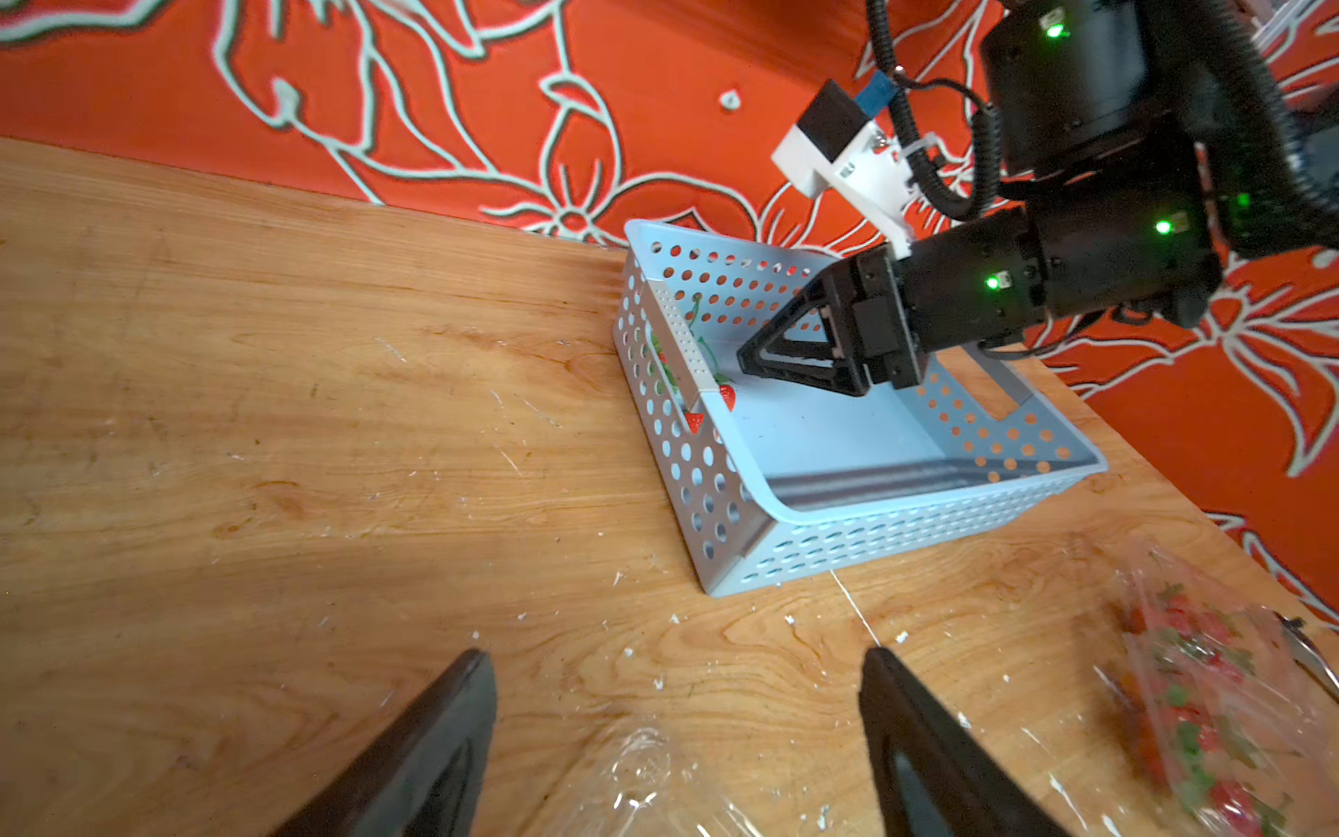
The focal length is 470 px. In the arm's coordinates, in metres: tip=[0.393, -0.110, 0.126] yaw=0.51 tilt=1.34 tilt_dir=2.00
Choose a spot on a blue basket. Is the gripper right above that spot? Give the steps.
Blue basket: at (816, 480)
Going straight down, the gripper lands at: (572, 801)
Offset right in the image ≈ 0.136 m
Offset up in the image ≈ 0.169 m
Image right, in the arm's axes = (cos(yaw), sin(yaw)) = (cos(0.51), sin(0.51)) = (0.873, 0.488)
Image up, in the arm's axes = (-sin(yaw), cos(yaw)) = (-0.488, 0.873)
Move = offset right × image right + offset up × image up = 0.136 × (0.873, 0.488) + 0.169 × (-0.488, 0.873) = (0.036, 0.214) m
Target = tip + move = (0.393, -0.110) + (0.036, 0.214) = (0.429, 0.104) m
Distance to move = √(0.036² + 0.214²) = 0.217 m
Lined up (within 0.02 m)? 0.217 ≥ 0.02, so no
